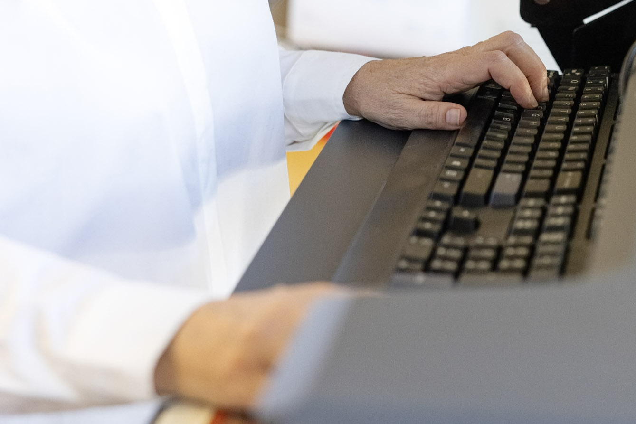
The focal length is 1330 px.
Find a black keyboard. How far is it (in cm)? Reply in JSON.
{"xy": [517, 187], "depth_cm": 97.7}
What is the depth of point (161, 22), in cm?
115.0
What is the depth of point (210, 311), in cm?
82.6
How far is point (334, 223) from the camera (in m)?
1.00
